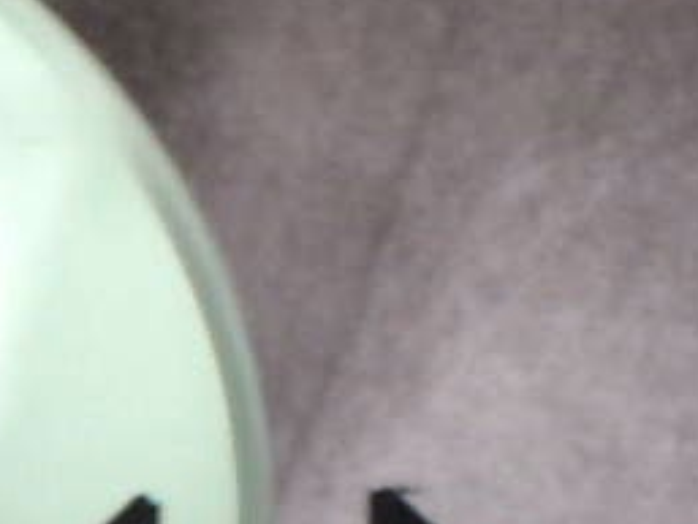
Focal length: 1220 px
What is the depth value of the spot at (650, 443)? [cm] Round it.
17 centimeters
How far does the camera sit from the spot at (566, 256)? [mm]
167 millimeters
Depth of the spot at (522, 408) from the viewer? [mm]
172 millimeters
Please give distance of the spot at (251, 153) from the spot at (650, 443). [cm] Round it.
7 centimeters
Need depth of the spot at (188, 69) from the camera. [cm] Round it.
16 centimeters
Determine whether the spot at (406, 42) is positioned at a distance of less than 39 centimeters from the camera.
yes
